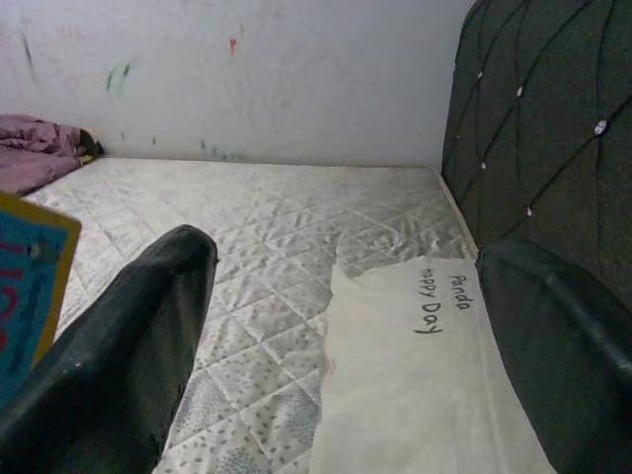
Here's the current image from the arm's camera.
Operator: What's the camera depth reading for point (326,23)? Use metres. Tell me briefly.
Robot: Around 1.213 meters.
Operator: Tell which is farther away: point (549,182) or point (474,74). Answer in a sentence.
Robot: Point (474,74), it's more distant.
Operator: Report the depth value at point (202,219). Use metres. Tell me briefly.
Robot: Estimated at 1.045 meters.
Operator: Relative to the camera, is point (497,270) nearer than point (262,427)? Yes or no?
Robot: Yes.
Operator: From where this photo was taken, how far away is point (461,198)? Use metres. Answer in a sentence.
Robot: I'd estimate 1.064 meters.
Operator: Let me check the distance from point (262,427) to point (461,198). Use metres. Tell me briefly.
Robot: Somewhere around 0.782 meters.
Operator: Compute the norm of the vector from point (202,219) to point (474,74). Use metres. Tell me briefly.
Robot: Approximately 0.779 meters.
